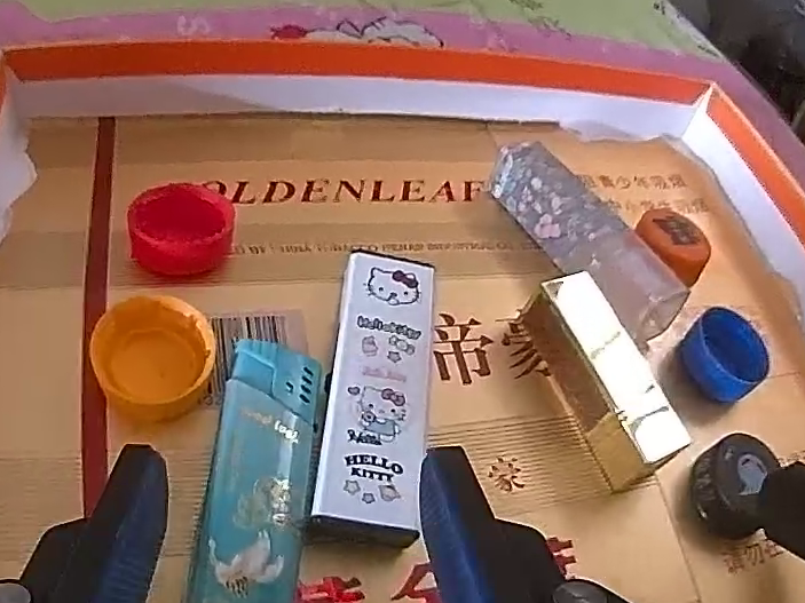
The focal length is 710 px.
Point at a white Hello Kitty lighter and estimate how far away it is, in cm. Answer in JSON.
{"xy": [365, 496], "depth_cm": 15.1}
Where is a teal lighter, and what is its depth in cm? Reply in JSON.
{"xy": [251, 526], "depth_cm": 14.3}
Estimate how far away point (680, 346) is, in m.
0.204
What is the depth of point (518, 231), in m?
0.231
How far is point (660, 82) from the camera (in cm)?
27.1
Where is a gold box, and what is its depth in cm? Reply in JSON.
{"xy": [600, 372], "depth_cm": 17.3}
